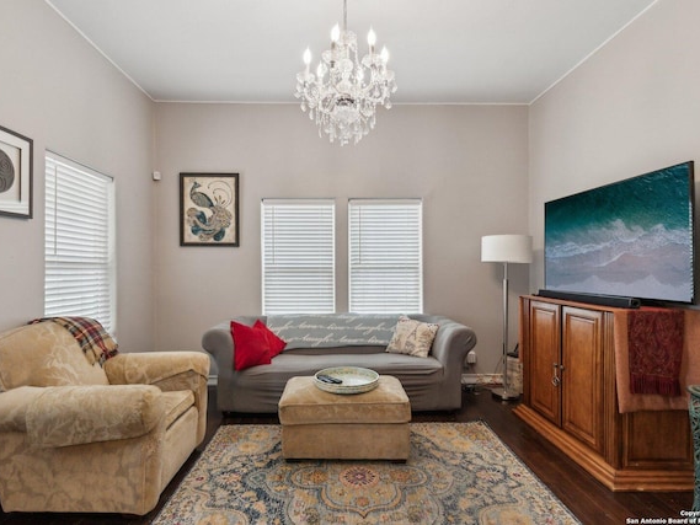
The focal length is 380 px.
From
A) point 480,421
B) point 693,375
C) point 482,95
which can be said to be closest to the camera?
point 693,375

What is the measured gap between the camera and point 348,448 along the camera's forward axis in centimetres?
241

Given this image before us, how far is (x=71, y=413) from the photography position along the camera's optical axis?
170 cm

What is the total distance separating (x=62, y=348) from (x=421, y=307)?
125 inches

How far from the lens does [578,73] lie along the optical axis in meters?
3.37

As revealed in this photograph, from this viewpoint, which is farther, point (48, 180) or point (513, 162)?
point (513, 162)

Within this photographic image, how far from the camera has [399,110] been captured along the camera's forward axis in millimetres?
4104

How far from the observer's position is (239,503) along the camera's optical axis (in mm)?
2025

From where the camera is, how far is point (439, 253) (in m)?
4.15

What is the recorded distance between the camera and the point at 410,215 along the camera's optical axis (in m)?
4.16

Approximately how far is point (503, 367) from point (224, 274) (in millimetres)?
3046

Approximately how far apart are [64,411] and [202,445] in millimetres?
1187

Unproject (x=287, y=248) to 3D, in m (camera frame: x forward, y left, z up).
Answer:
(4.10, 0.69, 0.15)

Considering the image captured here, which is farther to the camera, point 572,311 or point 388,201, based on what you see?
point 388,201

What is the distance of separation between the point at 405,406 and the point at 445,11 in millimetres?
2689

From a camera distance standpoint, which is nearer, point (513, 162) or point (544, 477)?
point (544, 477)

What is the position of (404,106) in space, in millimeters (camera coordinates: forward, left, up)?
(4106, -583, 1699)

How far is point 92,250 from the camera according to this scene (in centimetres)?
303

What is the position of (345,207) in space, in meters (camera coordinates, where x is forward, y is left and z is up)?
(4.11, 0.06, 0.61)

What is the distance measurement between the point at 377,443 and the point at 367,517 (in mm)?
511

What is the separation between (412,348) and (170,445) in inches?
84.7

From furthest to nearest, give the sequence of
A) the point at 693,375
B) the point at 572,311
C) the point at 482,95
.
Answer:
1. the point at 482,95
2. the point at 572,311
3. the point at 693,375

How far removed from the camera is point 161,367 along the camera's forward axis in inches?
98.1
